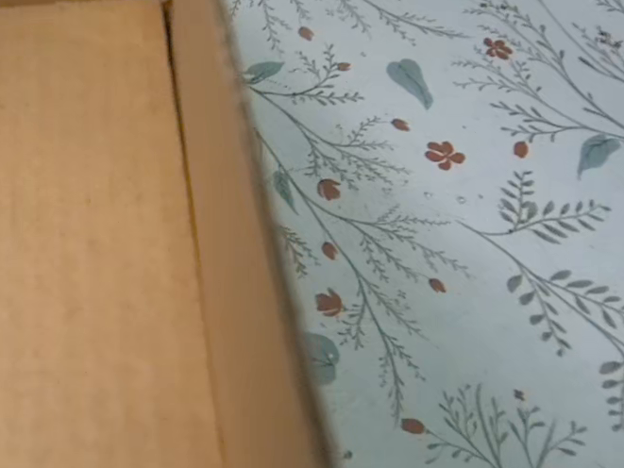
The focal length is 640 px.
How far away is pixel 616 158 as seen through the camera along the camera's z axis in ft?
1.243

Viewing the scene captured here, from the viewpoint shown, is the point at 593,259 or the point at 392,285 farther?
the point at 593,259

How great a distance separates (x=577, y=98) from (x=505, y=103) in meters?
0.036

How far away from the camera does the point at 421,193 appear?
0.335m

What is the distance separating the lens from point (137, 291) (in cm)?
9.0

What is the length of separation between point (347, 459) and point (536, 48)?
9.66 inches

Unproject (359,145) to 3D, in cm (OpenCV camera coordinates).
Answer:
(1.8, -4.0, 34.0)

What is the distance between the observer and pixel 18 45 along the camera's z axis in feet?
0.363

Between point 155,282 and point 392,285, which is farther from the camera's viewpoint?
point 392,285

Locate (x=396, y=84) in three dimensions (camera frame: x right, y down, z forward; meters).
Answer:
(0.037, -0.071, 0.369)

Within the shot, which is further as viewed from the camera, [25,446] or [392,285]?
[392,285]

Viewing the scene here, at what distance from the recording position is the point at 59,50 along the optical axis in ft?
0.368

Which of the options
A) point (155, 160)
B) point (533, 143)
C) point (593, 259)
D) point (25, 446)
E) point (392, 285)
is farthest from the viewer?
point (533, 143)

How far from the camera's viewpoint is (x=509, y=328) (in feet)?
1.014

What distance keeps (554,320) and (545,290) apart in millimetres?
13

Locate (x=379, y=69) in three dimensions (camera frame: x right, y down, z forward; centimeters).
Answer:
(2.9, -8.0, 37.1)

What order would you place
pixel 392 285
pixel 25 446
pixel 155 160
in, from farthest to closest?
1. pixel 392 285
2. pixel 155 160
3. pixel 25 446

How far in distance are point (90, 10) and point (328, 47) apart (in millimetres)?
262

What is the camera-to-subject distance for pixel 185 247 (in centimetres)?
9.6

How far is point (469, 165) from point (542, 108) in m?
0.057

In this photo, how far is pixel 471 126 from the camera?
0.365 meters

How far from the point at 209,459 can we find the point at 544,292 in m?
0.263

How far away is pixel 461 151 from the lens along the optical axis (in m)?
0.355
